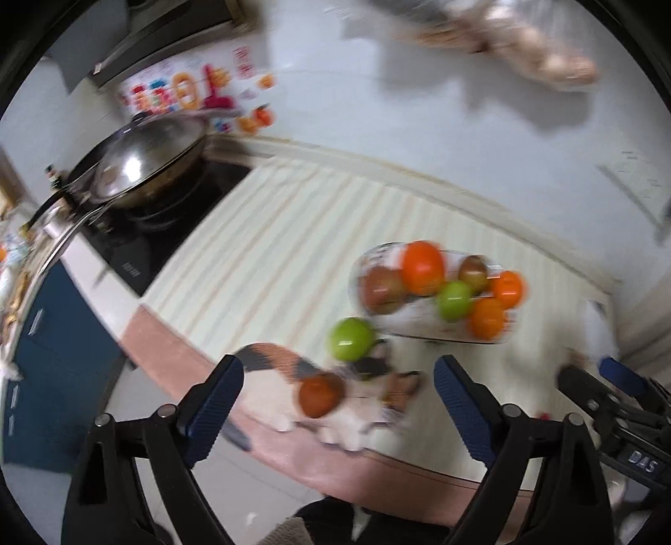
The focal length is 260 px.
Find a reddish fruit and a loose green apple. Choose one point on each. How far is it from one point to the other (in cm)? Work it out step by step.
Reddish fruit: pixel (320, 395), depth: about 27.3 cm
Loose green apple: pixel (351, 338), depth: about 30.9 cm
Difference in the image plane: about 6.9 cm
Depth difference = 30.9 - 27.3 = 3.6 cm
Distance = sqrt(difference in the image plane^2 + depth difference^2) = sqrt(6.9^2 + 3.6^2) = 7.8 cm
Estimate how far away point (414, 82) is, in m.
0.316
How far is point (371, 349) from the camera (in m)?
0.349
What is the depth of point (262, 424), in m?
0.295
